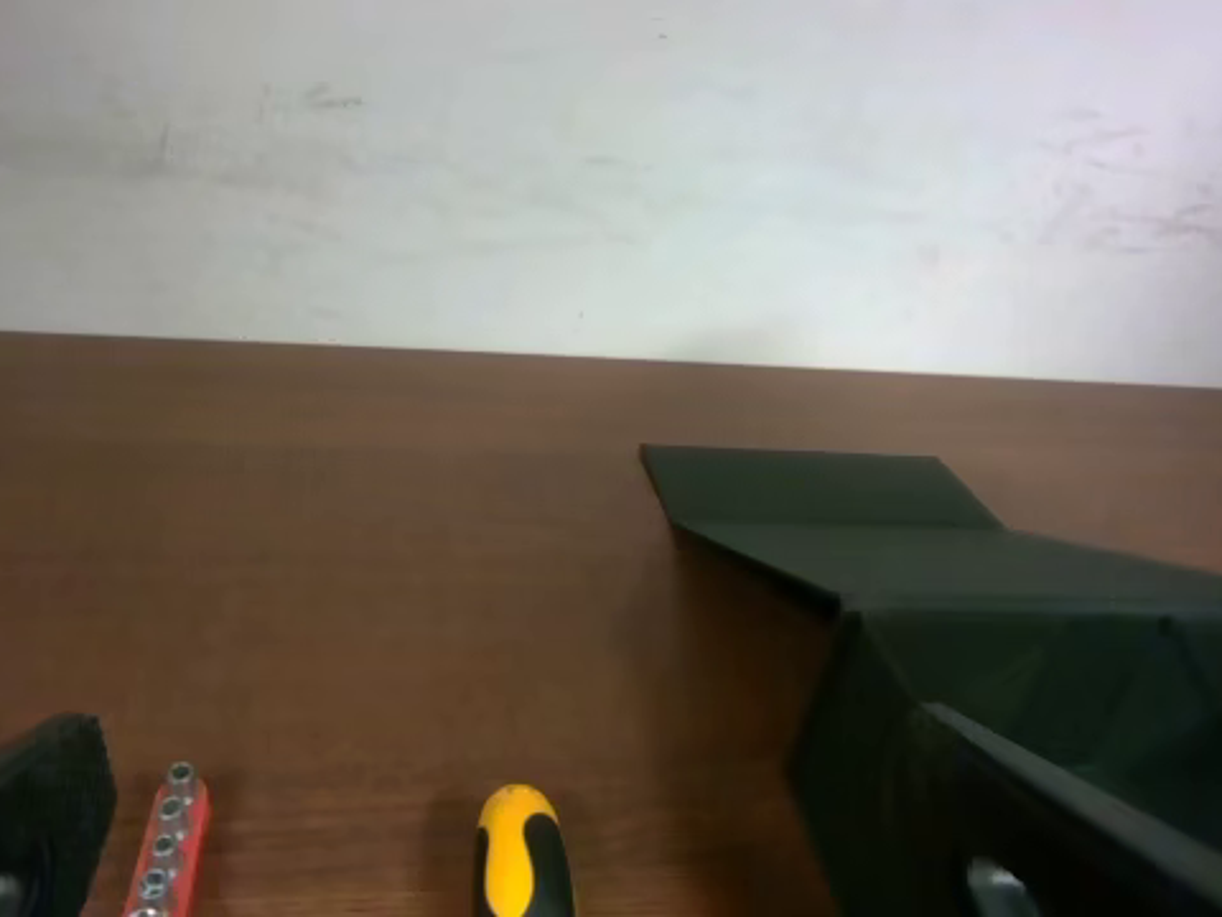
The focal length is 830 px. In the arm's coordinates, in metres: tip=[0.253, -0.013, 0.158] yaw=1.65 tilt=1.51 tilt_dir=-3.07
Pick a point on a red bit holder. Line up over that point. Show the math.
Red bit holder: pixel (174, 841)
Where the gripper would land: below the picture
Gap right in the picture ≈ -0.086 m
Gap up in the picture ≈ 0.093 m
Picture right, in the arm's axes = (cos(yaw), sin(yaw)) = (cos(1.65), sin(1.65)) = (-0.079, 0.997)
Picture up, in the arm's axes = (-sin(yaw), cos(yaw)) = (-0.997, -0.079)
Move = gap right × picture right + gap up × picture up = -0.086 × (-0.079, 0.997) + 0.093 × (-0.997, -0.079) = (-0.086, -0.093) m
Target = tip + move = (0.253, -0.013) + (-0.086, -0.093) = (0.167, -0.106) m
Distance to move = √((-0.086)² + (-0.093)²) = 0.127 m
Lined up before the move (within 0.02 m)? 0.127 ≥ 0.02, so no
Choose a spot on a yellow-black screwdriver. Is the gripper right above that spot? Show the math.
Yellow-black screwdriver: pixel (523, 869)
Where the gripper would land: below the picture
Gap right in the picture ≈ 0.018 m
Gap up in the picture ≈ 0.080 m
Picture right, in the arm's axes = (cos(yaw), sin(yaw)) = (cos(1.65), sin(1.65)) = (-0.079, 0.997)
Picture up, in the arm's axes = (-sin(yaw), cos(yaw)) = (-0.997, -0.079)
Move = gap right × picture right + gap up × picture up = 0.018 × (-0.079, 0.997) + 0.080 × (-0.997, -0.079) = (-0.081, 0.012) m
Target = tip + move = (0.253, -0.013) + (-0.081, 0.012) = (0.172, -0.001) m
Distance to move = √((-0.081)² + 0.012²) = 0.082 m
Lined up (within 0.02 m)? 0.082 ≥ 0.02, so no
